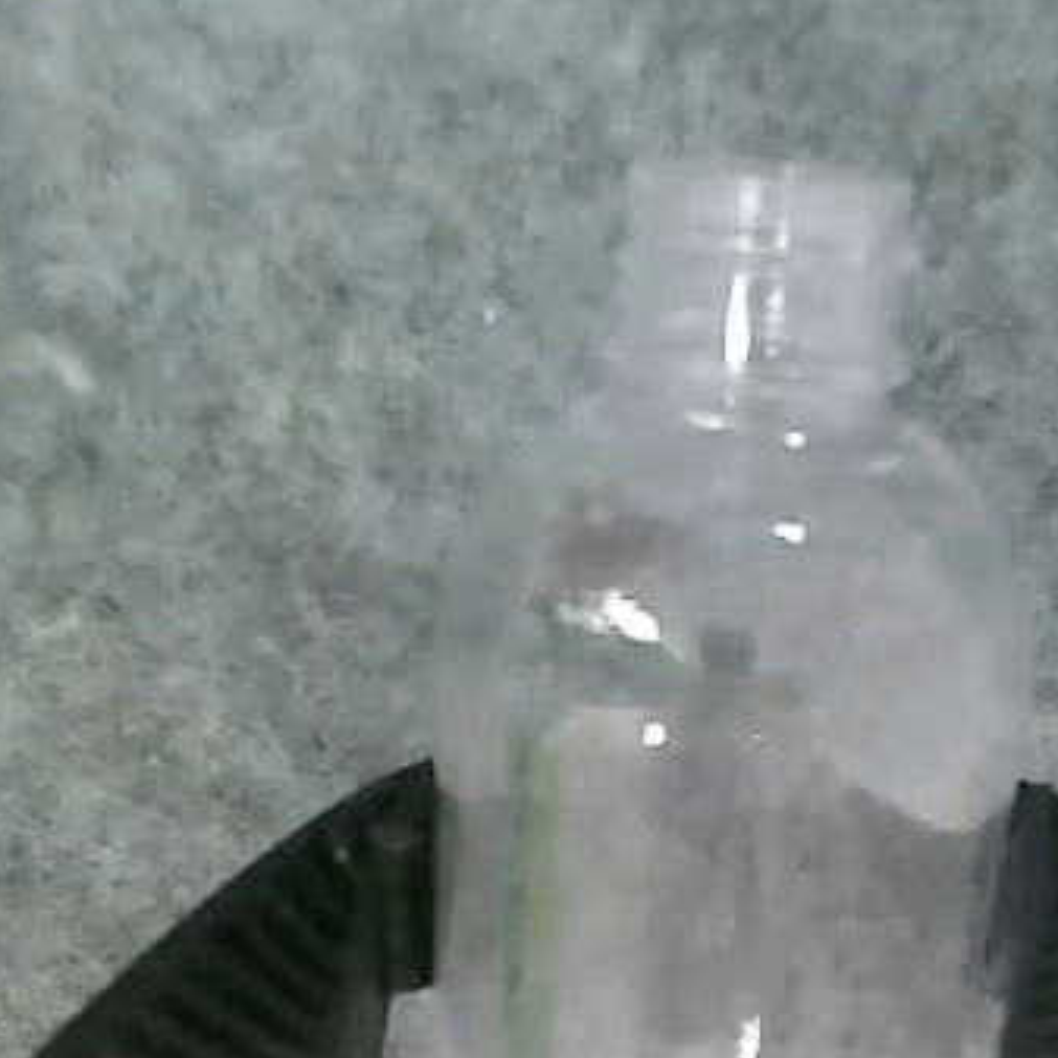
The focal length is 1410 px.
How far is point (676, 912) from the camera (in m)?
0.128
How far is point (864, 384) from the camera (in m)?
0.113
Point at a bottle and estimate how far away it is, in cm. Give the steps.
Position in the image: (733, 642)
Endpoints: (437, 750), (1024, 754)
Size in pixels = sqrt((1024 - 437)^2 + (754 - 750)^2) = 587 px
Real size ≈ 5.2 cm
Distance = focal length * real size / size in pixels = 1410 * 5.2 / 587 = 12.5 cm
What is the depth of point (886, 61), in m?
0.110
